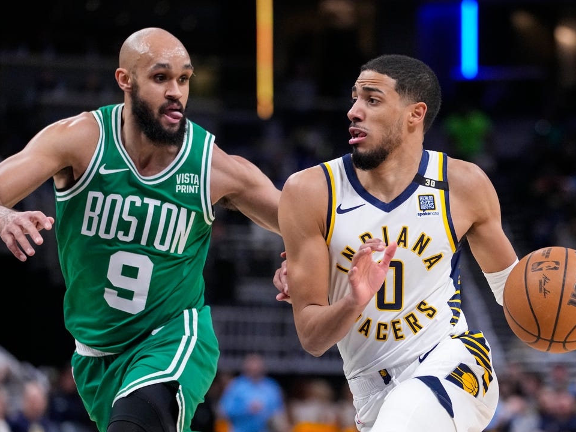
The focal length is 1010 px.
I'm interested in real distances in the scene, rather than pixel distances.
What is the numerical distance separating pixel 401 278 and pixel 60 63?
18.4 m

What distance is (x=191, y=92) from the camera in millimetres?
25033

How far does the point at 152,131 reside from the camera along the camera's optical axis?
5810 mm

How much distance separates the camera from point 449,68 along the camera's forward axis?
26.4 metres

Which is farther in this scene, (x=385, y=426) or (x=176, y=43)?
(x=176, y=43)

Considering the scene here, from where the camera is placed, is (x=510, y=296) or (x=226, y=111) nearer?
(x=510, y=296)

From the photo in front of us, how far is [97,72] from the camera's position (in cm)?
2262

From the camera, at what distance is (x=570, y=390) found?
14316 millimetres

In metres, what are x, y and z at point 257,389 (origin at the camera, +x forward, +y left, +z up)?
(14.72, 0.44, -2.53)

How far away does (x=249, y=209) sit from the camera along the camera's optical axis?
20.0ft

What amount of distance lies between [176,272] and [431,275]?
149cm

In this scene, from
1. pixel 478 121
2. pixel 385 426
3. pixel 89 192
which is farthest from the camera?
pixel 478 121

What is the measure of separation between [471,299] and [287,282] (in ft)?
41.4

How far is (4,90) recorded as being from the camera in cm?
2159

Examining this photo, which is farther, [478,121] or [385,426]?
[478,121]

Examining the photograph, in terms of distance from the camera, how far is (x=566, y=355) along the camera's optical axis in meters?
16.7

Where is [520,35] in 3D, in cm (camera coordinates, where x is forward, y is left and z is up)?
(2697, -621, 482)

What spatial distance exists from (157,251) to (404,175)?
1.47 metres

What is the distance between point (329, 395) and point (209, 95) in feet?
34.9

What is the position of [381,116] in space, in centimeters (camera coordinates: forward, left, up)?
(524, -48, 52)

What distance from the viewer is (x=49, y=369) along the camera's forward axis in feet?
56.5

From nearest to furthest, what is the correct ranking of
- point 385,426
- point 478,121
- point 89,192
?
point 385,426 → point 89,192 → point 478,121

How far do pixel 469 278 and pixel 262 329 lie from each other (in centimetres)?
426
